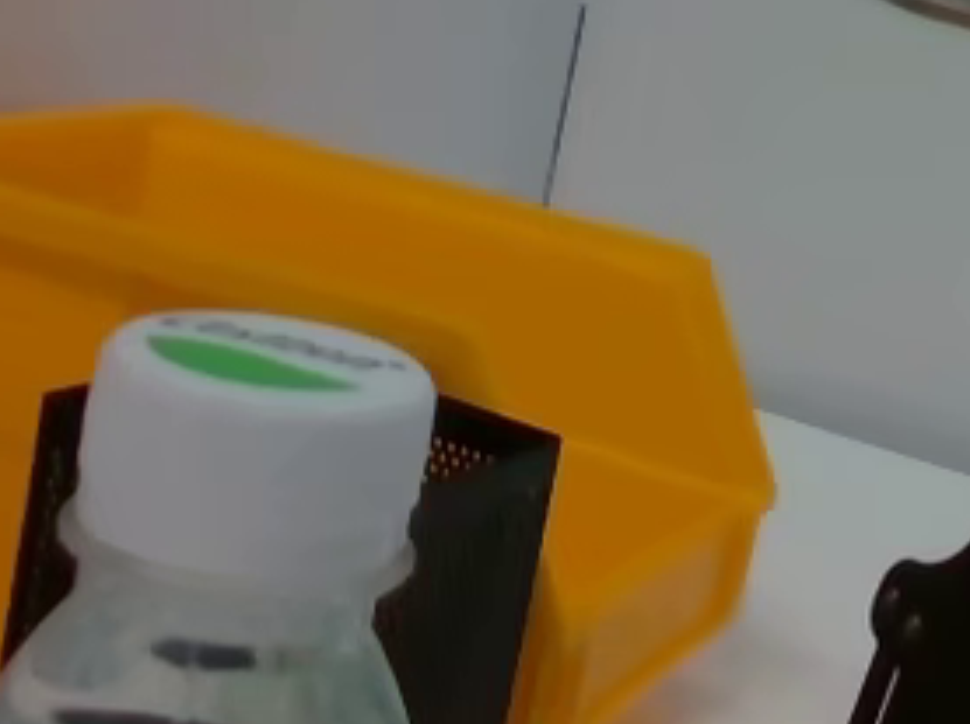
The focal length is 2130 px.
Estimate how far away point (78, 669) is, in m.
0.199
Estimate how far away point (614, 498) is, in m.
0.588
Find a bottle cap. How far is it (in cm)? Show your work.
Pixel: (257, 442)
Edge pixels: (84, 420), (423, 476)
Size in the image = √((423 - 84)² + (476 - 420)²) = 344 px
Real size ≈ 3.1 cm
Depth = focal length × real size / size in the image = 2130 × 3.1 / 344 = 19.2 cm
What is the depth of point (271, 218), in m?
0.630
